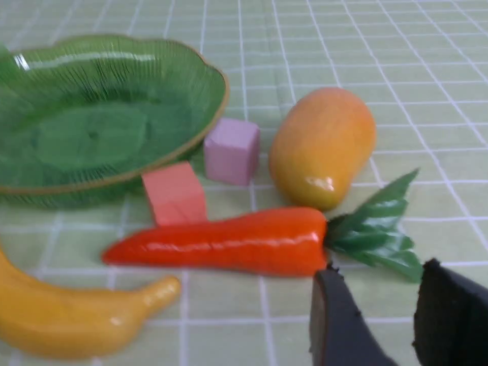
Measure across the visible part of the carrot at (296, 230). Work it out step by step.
Physical size ≈ 16.2 cm
Edges: (126, 237), (395, 226)
Apparent size = √((395 - 126)² + (237 - 226)²) = 269 px
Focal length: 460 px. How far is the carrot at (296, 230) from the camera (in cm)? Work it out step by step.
Distance from the camera = focal length · physical size / apparent size = 460 · 16.2 / 269 = 27.7 cm
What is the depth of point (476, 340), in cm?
9.1
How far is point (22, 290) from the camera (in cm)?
24.8
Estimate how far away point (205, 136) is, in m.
0.343
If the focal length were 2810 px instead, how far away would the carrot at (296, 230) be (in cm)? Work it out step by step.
Distance from the camera = focal length · physical size / apparent size = 2810 · 16.2 / 269 = 169.2 cm
